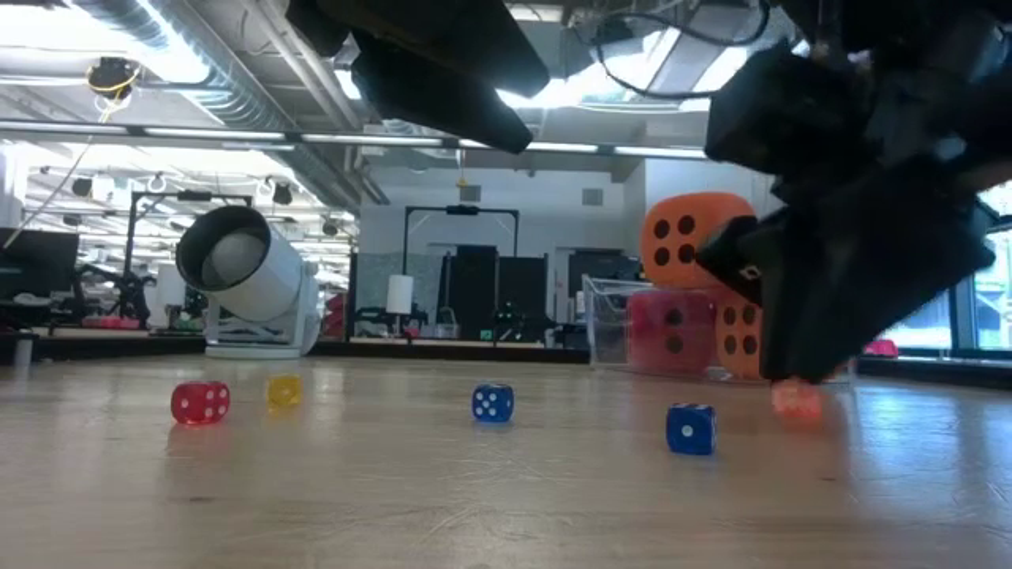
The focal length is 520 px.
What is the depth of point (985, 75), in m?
0.162
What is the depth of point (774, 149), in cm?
24.3
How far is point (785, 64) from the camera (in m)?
0.209
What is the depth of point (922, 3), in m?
0.227
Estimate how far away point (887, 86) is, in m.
0.226
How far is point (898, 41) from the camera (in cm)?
25.3
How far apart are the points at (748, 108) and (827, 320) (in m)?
0.093
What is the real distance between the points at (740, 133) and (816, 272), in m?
0.075
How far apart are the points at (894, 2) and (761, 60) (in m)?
0.068
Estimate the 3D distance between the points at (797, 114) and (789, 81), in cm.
1.4
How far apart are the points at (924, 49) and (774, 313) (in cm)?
14.3
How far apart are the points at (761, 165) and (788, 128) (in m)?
0.031
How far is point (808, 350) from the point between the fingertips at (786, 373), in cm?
1.6
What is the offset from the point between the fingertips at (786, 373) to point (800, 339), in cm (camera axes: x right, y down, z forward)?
0.2, -1.5, -0.7
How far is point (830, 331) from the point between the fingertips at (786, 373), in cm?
2.4
